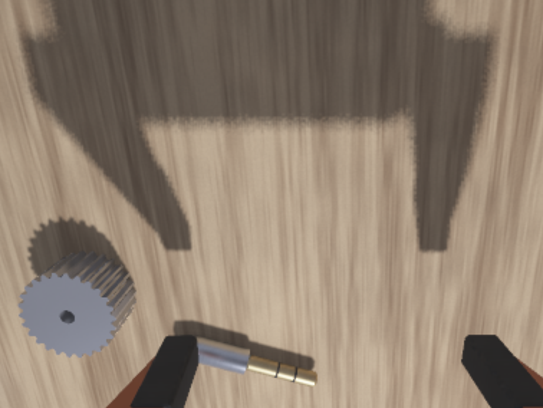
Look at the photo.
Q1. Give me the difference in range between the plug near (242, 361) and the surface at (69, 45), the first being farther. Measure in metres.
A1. by 0.020 meters

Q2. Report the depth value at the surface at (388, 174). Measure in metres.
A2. The depth is 0.138 meters.

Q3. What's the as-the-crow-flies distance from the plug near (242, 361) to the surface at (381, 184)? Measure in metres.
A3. 0.088 meters

